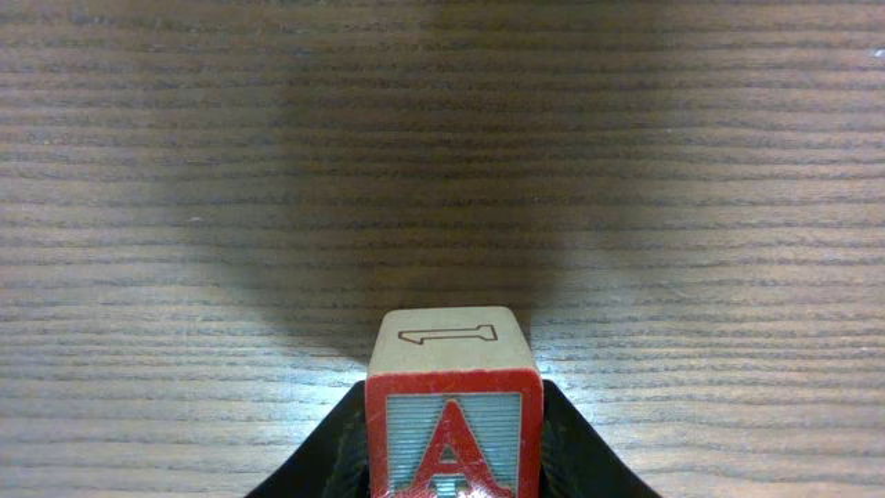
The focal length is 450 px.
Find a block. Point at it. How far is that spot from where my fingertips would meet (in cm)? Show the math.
Where the fingertips would meet: pixel (441, 408), depth ≈ 9.5 cm
Block: pixel (452, 382), depth ≈ 7.4 cm
Ahead = object depth - fingertip depth = 7.4 - 9.5 = -2.1 cm
Right of the fingertips ≈ 0.2 cm
Down from the fingertips ≈ -1.2 cm
Straight-line distance = sqrt(ahead^2 + right^2 + down^2) = sqrt((-2.1)^2 + 0.2^2 + (-1.2)^2) = 2.4 cm
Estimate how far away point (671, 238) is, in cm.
10.0
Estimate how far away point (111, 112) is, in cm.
8.8
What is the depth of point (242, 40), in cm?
8.5
